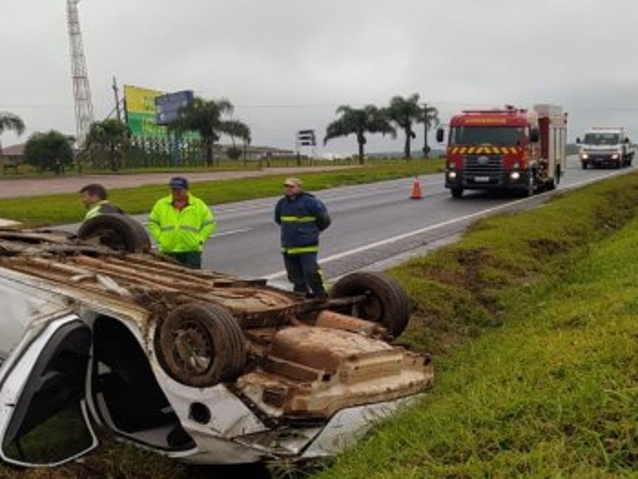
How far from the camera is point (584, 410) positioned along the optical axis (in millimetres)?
3469

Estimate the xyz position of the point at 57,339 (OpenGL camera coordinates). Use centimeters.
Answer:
(-137, -53, -415)

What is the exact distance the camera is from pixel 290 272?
26.8 ft

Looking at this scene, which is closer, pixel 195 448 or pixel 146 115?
pixel 195 448

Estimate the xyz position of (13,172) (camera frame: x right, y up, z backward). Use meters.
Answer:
(-23.68, 5.10, -63.18)

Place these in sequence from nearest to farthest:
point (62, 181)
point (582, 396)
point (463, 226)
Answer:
point (582, 396) → point (463, 226) → point (62, 181)

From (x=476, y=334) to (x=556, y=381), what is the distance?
3.70 m

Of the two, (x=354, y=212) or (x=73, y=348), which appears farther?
(x=354, y=212)

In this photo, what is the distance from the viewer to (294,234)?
7898 mm

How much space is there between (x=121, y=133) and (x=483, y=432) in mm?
64137

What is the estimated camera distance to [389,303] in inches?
206

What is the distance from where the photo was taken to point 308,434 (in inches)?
152

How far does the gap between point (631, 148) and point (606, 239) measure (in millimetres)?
36282

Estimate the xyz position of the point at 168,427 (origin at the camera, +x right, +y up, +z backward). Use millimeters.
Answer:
(-894, -1121, -4624)

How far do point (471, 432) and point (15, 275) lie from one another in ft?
9.82

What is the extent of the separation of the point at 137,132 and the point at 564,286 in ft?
238

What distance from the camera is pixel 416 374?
175 inches

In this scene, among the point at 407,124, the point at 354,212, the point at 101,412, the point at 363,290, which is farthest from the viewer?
the point at 407,124

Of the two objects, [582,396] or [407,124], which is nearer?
[582,396]

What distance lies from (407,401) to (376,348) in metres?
0.34

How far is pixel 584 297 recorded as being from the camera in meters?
7.26

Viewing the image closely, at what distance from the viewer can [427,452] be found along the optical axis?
347cm

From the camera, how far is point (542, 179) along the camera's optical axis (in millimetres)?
25662
